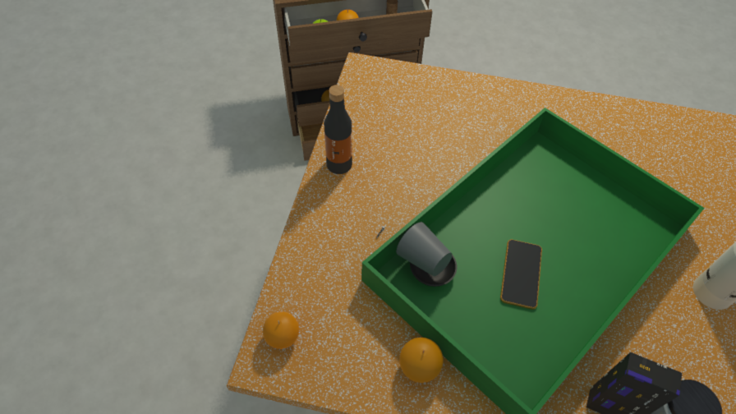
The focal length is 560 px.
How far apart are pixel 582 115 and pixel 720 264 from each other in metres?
0.510

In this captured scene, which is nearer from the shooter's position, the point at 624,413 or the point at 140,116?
the point at 624,413

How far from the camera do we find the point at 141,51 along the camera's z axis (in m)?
2.628

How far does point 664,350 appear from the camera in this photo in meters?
1.060

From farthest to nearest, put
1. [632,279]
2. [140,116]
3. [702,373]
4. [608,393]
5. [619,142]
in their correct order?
[140,116]
[619,142]
[632,279]
[702,373]
[608,393]

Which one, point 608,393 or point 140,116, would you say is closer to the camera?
point 608,393

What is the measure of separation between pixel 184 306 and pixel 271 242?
0.370 metres

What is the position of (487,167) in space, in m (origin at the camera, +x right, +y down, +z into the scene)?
(0.268, -0.087, 1.257)

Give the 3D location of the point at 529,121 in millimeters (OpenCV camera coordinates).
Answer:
(371, -196, 1291)

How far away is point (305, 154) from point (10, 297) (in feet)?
3.735

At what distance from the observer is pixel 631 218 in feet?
4.033

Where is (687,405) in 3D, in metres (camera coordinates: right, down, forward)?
(0.503, 0.312, 0.883)

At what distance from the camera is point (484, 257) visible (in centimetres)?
116.5

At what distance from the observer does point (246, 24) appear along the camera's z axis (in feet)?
9.046

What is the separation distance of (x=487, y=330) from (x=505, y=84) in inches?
27.49

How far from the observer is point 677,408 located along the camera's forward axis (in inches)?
34.63

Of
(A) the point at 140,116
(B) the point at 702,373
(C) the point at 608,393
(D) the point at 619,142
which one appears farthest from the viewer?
(A) the point at 140,116

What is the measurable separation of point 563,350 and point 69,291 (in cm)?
163.2

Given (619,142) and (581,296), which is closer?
(581,296)

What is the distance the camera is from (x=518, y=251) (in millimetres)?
1165

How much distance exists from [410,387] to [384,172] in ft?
1.627

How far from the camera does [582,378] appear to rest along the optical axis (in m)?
1.026

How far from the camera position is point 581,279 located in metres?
1.139
